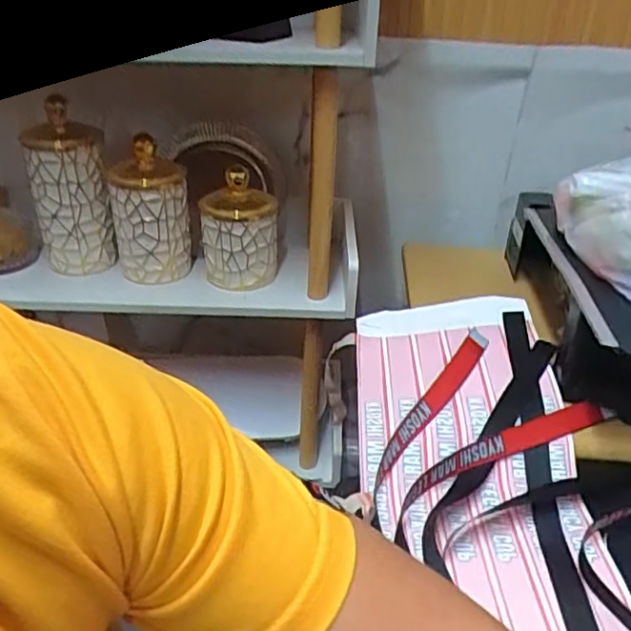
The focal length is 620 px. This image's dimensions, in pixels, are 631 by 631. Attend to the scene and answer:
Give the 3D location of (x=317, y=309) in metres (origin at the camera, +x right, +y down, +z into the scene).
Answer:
(0.003, -0.008, 0.838)

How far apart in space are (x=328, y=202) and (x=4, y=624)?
31.62 inches

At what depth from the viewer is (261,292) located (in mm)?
885

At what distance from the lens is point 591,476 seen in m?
0.599

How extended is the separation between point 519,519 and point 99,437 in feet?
1.460

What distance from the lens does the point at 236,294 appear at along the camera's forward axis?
34.94 inches

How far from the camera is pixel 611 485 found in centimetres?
59.6

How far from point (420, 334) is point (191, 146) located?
2.066 ft

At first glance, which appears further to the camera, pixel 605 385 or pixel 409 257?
pixel 409 257

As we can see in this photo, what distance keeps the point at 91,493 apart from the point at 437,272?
89.3 centimetres

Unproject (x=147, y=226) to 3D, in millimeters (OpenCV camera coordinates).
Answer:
(-237, -125, 868)

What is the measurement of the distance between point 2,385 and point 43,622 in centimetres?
8.2

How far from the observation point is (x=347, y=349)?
77.2cm

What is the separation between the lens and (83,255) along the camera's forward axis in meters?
0.903

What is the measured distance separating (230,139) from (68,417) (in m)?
0.947

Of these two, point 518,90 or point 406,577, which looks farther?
point 518,90

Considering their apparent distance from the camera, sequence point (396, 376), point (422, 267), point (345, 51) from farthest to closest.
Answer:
point (422, 267), point (345, 51), point (396, 376)

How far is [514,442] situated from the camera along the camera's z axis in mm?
600

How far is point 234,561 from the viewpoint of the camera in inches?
9.78

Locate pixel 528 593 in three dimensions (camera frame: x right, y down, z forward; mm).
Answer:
(173, 225, 501)

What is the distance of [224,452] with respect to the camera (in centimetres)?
26.0

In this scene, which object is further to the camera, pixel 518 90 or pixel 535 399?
pixel 518 90

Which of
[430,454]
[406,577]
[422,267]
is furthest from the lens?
[422,267]
